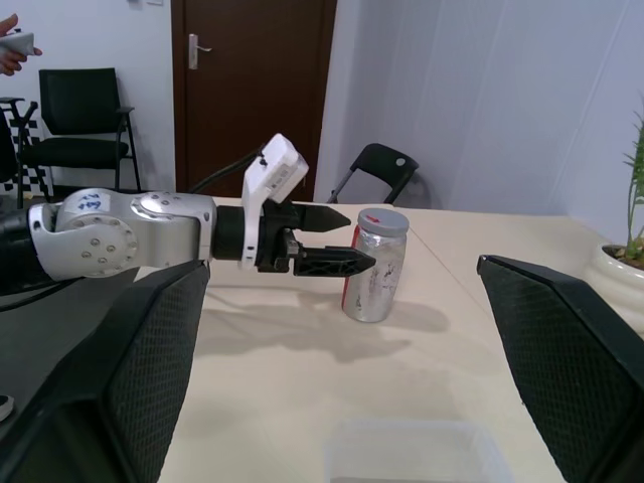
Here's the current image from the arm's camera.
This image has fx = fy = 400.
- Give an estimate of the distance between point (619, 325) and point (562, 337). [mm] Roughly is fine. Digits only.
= 9
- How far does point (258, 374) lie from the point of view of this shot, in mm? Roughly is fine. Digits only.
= 333
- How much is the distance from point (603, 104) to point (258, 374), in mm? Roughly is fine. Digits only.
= 868
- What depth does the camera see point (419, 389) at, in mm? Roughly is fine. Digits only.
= 345
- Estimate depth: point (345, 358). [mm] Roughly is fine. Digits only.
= 368
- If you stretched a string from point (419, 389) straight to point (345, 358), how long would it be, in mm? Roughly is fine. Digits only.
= 70
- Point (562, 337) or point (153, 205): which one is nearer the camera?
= point (562, 337)
